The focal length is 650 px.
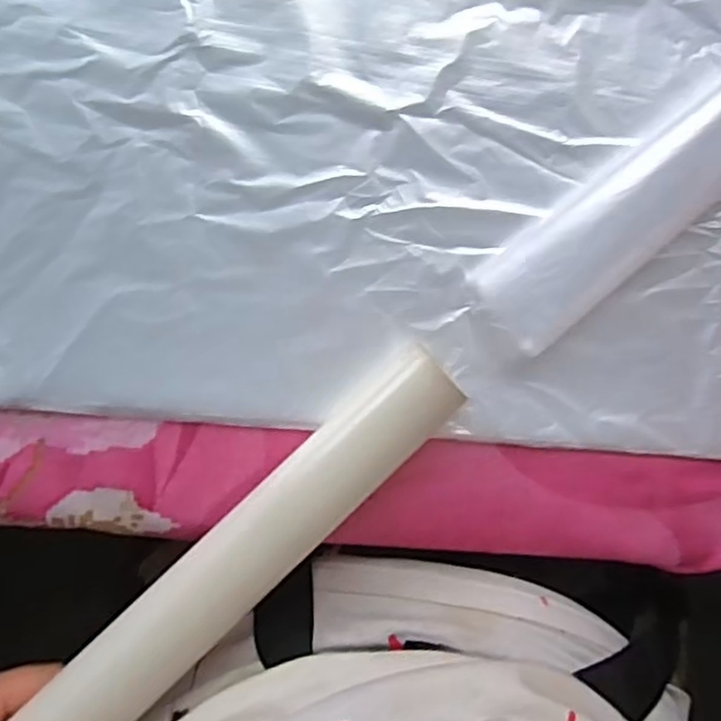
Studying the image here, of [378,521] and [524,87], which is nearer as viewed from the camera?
[524,87]

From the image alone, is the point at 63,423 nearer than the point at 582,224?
No

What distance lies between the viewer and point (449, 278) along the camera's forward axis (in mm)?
334

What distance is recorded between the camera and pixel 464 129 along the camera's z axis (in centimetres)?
32.2

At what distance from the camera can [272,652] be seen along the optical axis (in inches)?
13.71

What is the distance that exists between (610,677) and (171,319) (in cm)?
28.5

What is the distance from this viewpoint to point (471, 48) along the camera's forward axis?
12.50 inches

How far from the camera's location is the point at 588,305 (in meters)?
0.321

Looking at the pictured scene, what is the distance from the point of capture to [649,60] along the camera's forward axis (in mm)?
317

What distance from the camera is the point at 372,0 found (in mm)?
313

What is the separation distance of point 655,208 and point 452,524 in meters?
0.197

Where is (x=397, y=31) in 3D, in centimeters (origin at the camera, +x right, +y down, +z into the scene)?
(2.0, -17.2, 31.5)

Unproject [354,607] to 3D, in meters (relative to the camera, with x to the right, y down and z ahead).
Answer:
(0.000, 0.122, 0.362)

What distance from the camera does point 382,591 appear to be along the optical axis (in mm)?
374

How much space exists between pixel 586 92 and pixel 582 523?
232 millimetres

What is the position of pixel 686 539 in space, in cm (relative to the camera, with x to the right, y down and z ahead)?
(18.3, 9.7, 36.3)

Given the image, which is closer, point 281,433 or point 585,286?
point 585,286

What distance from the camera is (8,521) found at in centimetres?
36.3

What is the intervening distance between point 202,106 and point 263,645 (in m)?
0.268

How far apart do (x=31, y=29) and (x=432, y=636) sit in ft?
1.176

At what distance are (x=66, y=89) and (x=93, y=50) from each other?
2.3 centimetres
